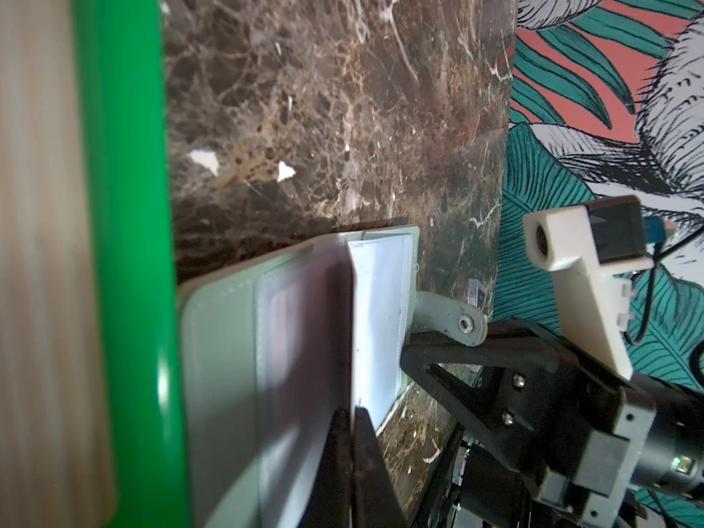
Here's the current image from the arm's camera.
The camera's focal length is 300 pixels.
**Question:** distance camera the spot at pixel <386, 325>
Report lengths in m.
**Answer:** 0.163 m

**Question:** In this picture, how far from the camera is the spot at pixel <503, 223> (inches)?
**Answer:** 22.0 in

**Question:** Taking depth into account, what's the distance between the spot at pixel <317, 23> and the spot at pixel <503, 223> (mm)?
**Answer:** 542 mm

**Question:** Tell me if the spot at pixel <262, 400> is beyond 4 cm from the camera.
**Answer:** Yes

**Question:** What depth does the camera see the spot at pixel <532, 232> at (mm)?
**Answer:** 178 mm

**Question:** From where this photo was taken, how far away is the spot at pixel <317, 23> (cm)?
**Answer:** 10.6 cm

